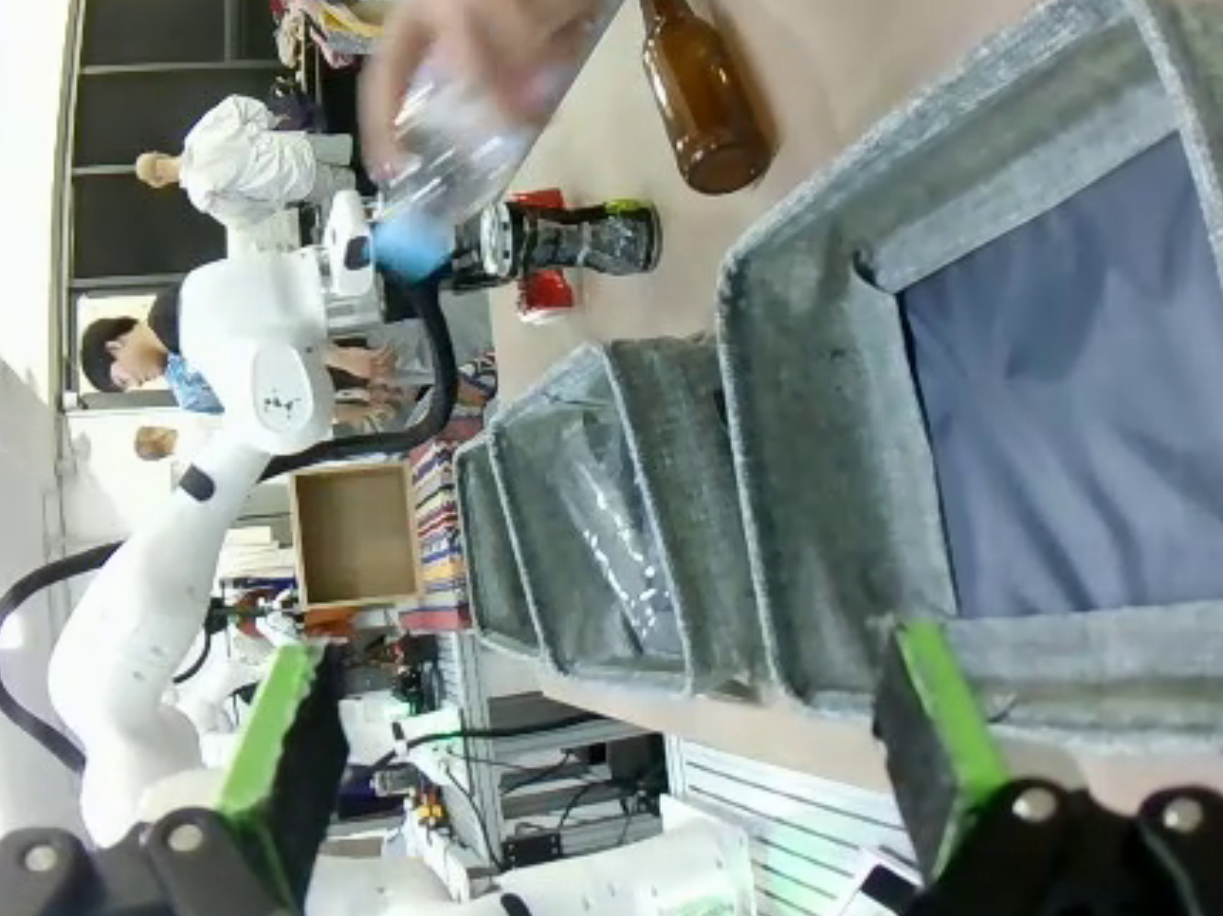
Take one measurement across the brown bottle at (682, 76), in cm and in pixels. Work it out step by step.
Real size ≈ 5.3 cm
Opposite edges: (652, 90), (730, 57)
Apparent size = √((730 − 652)² + (90 − 57)²) = 85 px
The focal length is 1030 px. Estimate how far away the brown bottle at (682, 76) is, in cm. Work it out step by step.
Distance = focal length × real size / apparent size = 1030 × 5.3 / 85 = 64.2 cm
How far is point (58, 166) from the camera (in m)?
4.984
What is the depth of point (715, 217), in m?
0.685
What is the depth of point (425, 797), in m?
2.778
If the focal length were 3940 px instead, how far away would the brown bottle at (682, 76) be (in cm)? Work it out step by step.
Distance = focal length × real size / apparent size = 3940 × 5.3 / 85 = 245.7 cm
